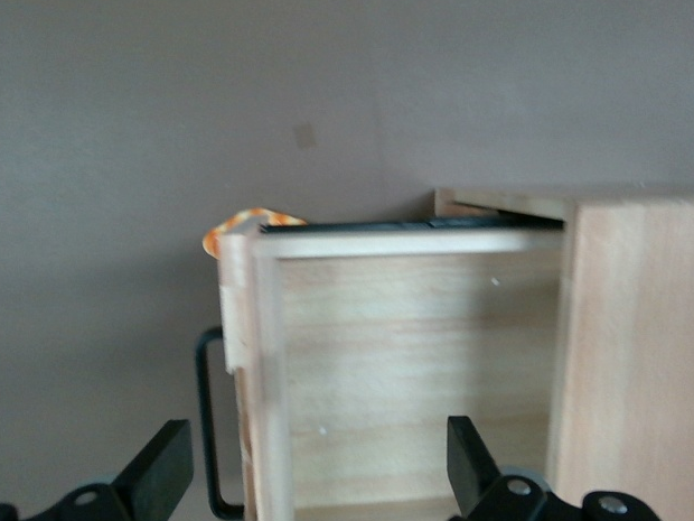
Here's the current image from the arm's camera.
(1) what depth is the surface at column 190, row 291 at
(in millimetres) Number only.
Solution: 587
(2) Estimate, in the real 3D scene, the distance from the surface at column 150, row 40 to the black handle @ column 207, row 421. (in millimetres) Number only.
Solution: 455
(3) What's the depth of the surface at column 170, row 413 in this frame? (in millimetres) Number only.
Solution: 616
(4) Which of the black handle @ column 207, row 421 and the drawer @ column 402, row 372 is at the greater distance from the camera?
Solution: drawer
